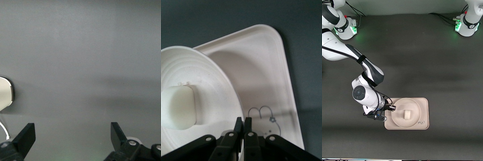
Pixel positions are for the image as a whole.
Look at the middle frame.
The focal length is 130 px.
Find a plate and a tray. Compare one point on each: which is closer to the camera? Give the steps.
Plate: at (219, 87), depth: about 16.6 cm
Tray: at (269, 67), depth: about 19.4 cm
Depths: 16.6 < 19.4
Closer: plate
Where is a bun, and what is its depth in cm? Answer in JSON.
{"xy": [175, 107], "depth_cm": 15.2}
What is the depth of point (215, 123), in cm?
17.7
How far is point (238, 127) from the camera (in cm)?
13.6
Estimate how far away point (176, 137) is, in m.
0.189
